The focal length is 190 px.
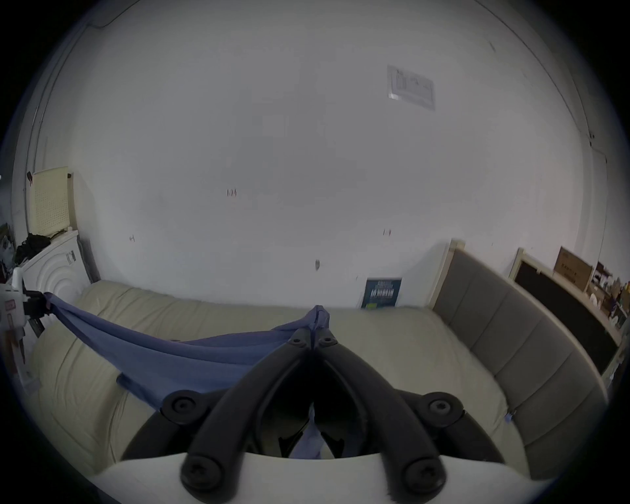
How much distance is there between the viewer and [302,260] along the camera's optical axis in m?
0.737

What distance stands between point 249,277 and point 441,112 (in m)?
1.096

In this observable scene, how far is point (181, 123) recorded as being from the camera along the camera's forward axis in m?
0.502

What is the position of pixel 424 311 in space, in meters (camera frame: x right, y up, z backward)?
(0.500, -0.270, -0.735)

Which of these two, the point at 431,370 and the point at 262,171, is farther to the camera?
the point at 262,171

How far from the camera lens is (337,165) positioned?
2.018ft

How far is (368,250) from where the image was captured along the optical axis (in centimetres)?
73.7

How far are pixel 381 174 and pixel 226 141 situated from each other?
1.933 ft

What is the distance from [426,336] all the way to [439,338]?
5.5cm

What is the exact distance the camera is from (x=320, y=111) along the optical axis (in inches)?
21.22

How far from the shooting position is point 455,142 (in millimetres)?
568

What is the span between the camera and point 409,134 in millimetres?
570

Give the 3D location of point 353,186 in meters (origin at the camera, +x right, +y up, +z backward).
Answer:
(0.141, 0.239, -0.645)

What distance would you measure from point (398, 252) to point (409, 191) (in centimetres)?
25.8

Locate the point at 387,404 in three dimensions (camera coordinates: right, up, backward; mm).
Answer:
(24, -50, -45)

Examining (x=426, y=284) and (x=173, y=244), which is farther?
(x=426, y=284)

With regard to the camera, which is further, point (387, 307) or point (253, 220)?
point (387, 307)

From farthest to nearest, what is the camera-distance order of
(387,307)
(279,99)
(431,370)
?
1. (387,307)
2. (279,99)
3. (431,370)

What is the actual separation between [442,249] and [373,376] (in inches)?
35.16

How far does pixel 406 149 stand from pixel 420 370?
0.778 metres

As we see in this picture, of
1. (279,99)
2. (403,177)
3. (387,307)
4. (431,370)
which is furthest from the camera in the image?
(387,307)

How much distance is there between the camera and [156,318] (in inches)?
21.61

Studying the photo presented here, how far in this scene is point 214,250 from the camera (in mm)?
704
